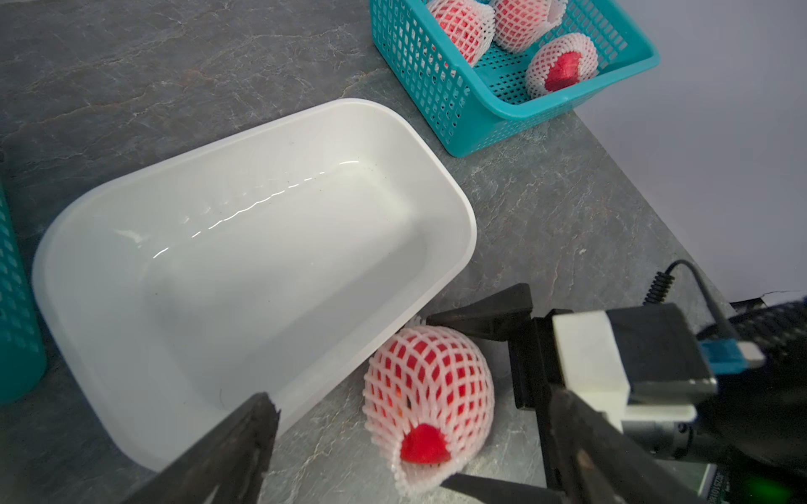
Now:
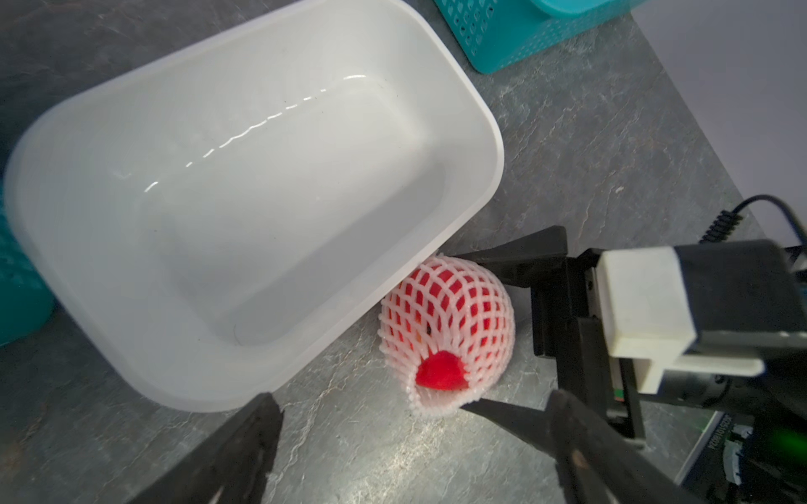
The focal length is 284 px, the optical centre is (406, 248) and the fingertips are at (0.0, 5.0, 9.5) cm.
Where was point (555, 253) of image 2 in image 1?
[522, 308]
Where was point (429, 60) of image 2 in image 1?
[410, 149]
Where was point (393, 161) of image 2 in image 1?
[381, 232]
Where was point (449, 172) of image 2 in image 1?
[430, 241]
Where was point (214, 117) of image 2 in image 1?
[224, 195]
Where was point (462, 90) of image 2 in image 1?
[438, 174]
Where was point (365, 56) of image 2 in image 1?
[359, 146]
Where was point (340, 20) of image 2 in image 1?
[339, 121]
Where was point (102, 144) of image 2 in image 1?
[124, 218]
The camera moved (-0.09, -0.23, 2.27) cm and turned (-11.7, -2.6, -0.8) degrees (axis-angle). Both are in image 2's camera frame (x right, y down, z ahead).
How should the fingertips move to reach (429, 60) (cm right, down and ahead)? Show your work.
Same point in image 1: (410, 149)
Lens distortion: small, but non-square pixels can throw off triangulation
Depth by eye ≈ 20.8 cm
Right of the camera ≈ 1.7 cm
Down from the camera ≈ -12.9 cm
Offset = (right, down, depth) − fingertips = (1.7, -12.9, 20.8) − (0.0, 5.0, 9.5) = (1.7, -17.9, 11.3) cm
Between the fingers? no
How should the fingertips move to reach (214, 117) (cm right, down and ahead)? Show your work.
Same point in image 1: (224, 195)
Lens distortion: small
Corrected for the turn = (224, 195) rotated by (11.7, 2.6, 0.8) degrees = (232, 132)
Shift in x = 232 − 214 = 18 px
Pixels from centre = 232 − 406 = -174 px
Depth = (focal length × move right − pixels from centre × move ahead) ÷ shift = (284 × (-0.09) − (-174) × 2.27) ÷ 18 = (-25.56 − (-394.98)) ÷ 18 = 369.42 ÷ 18 = 20.5 cm
Right of the camera ≈ -14.0 cm
Down from the camera ≈ -8.9 cm
Offset = (right, down, depth) − fingertips = (-14.0, -8.9, 20.5) − (0.0, 5.0, 9.5) = (-14.0, -13.9, 11.0) cm
Between the fingers? no
